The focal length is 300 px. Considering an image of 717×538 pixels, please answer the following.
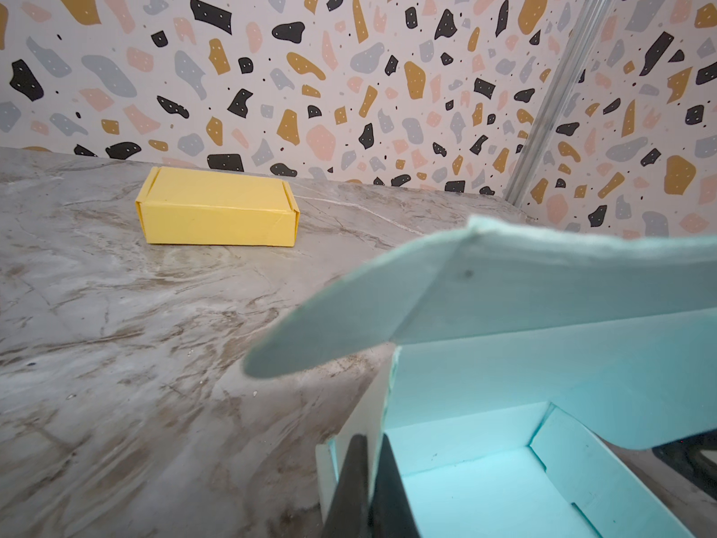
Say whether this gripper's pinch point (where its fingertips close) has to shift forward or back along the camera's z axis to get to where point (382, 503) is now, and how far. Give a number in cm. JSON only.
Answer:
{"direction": "back", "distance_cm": 2.6}

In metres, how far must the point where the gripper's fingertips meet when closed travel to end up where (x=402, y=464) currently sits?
0.087

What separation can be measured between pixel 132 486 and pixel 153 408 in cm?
4.2

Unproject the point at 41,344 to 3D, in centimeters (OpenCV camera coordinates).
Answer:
(-21.2, 4.7, 20.8)

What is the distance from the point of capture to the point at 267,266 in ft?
1.070

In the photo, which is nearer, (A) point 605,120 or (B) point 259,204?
(B) point 259,204

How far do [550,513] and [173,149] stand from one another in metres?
0.638

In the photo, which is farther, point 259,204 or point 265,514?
point 259,204

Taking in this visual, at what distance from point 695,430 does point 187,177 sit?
448mm

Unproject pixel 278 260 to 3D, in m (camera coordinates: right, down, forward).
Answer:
(-0.088, -0.007, 0.338)

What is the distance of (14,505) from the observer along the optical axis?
139mm

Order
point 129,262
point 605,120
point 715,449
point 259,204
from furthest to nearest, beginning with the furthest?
point 605,120
point 259,204
point 129,262
point 715,449

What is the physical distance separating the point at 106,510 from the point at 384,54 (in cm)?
63.7

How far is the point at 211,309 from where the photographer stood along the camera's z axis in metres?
0.261

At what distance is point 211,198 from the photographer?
330 mm

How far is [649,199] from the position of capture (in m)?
0.530

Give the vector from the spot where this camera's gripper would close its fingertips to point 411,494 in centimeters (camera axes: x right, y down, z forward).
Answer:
(2.8, 6.5, 7.5)

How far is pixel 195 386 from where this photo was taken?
202mm

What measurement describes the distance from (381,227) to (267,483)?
0.357m

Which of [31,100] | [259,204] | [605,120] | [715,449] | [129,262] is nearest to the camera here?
[715,449]

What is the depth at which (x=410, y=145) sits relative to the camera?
25.43 inches

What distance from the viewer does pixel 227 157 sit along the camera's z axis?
1.819 feet

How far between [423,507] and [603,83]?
788 mm

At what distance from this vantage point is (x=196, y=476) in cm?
16.0

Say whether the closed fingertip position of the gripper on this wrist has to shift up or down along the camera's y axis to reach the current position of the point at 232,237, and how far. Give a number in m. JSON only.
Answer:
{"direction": "up", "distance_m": 0.086}

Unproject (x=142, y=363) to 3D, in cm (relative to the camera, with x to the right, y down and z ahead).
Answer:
(-14.7, 6.0, 20.9)

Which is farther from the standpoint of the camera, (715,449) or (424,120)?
(424,120)
